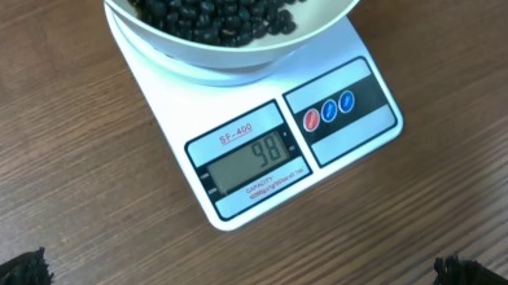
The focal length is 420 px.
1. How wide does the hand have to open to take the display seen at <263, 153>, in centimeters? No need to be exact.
That'd be about 2 cm.
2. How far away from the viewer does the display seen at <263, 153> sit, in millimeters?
Its depth is about 273 mm.
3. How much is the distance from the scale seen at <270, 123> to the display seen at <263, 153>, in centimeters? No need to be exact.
My estimate is 2 cm.
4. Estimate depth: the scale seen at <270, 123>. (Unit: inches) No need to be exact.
It's roughly 11 in from the lens.
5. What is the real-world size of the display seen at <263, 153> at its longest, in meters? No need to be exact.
Best guess, 0.05 m.
